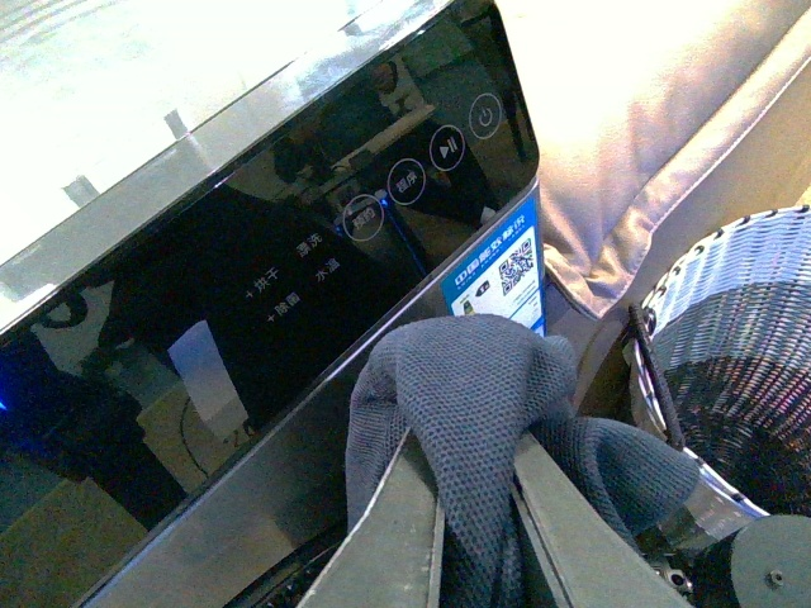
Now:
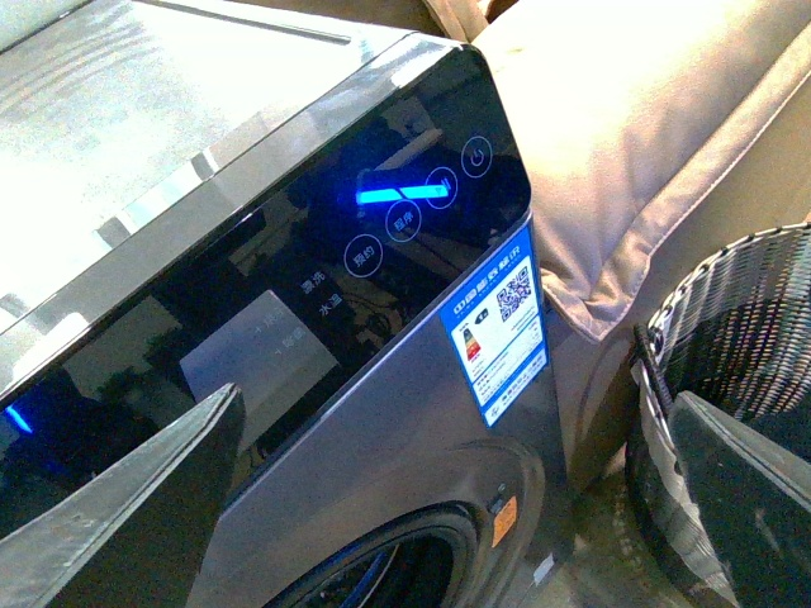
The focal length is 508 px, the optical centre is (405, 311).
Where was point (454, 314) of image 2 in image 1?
[455, 285]
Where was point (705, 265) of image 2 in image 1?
[700, 246]
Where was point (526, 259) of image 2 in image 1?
[530, 229]
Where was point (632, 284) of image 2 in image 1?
[633, 261]
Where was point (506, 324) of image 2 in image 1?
[506, 298]
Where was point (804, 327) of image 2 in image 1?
[792, 311]
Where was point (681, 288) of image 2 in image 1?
[675, 269]
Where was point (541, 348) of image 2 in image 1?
[540, 324]
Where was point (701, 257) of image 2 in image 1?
[696, 239]
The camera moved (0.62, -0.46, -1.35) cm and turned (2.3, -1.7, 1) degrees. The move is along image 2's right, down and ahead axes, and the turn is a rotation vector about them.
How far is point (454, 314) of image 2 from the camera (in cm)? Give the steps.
Same point in image 1: (455, 285)
Lens distortion: small
Without the rotation = (455, 285) rotated by (-2.3, 1.7, -1) degrees = (470, 304)
Shift in x = 470 − 454 = 16 px
Pixels from centre = 470 − 405 = 65 px
Depth = (focal length × move right − pixels from centre × move ahead) ÷ shift = (508 × 0.62 − 65 × (-1.35)) ÷ 16 = (314.96 − (-87.75)) ÷ 16 = 402.71 ÷ 16 = 25.2 cm
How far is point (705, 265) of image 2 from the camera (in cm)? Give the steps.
Same point in image 1: (700, 246)
Lens distortion: small
Without the rotation = (700, 246) rotated by (-2.3, 1.7, -1) degrees = (718, 260)
Shift in x = 718 − 705 = 13 px
Pixels from centre = 718 − 405 = 313 px
Depth = (focal length × move right − pixels from centre × move ahead) ÷ shift = (508 × 0.62 − 313 × (-1.35)) ÷ 13 = (314.96 − (-422.55)) ÷ 13 = 737.51 ÷ 13 = 56.7 cm
